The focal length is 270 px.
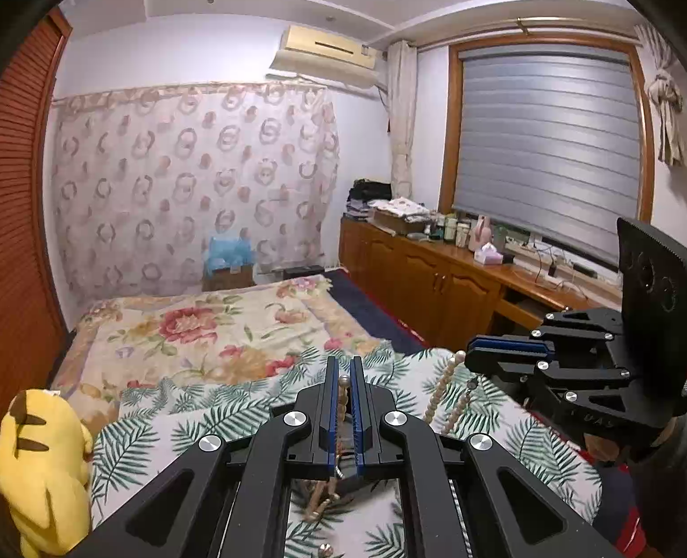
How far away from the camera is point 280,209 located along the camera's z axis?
6.807ft

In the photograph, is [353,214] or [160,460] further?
[353,214]

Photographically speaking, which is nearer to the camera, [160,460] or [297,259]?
[160,460]

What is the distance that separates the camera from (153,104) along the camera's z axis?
50.13 inches

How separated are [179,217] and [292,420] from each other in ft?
6.736

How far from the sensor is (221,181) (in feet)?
5.849

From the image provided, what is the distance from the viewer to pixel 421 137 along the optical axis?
2.003 m

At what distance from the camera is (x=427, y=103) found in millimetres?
1871

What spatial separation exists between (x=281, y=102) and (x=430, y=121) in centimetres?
118.4

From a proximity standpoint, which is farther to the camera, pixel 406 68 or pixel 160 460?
pixel 406 68

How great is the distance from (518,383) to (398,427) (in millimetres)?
102

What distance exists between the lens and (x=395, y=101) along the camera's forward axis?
1938 mm

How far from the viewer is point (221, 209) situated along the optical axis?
185.5 centimetres

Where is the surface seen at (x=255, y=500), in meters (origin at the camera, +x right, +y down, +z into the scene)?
(-0.020, 0.050, 0.045)

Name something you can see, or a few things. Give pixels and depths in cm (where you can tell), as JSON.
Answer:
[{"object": "floral blanket", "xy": [202, 328], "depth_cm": 102.6}, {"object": "yellow plush toy", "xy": [42, 475]}, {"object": "leaf-print cloth", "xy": [202, 421], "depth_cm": 32.0}, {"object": "wooden cabinet", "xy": [434, 283], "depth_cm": 159.4}]

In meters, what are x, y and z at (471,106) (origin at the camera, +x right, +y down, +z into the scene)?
(0.949, -1.319, 1.600)

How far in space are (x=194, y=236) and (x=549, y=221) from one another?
2411 millimetres

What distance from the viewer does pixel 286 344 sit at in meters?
0.995
